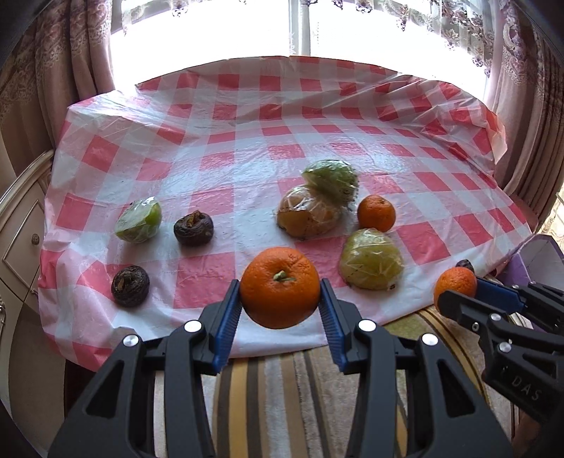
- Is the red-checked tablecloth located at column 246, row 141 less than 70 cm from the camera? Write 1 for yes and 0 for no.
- 1
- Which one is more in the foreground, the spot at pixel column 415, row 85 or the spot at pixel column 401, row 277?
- The spot at pixel column 401, row 277
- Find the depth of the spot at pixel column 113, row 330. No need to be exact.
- 12 cm
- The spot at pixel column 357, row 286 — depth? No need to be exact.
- 17 cm
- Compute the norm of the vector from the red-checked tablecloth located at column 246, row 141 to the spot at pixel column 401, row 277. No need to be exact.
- 35 cm
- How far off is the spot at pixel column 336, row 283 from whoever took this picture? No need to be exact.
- 18 cm
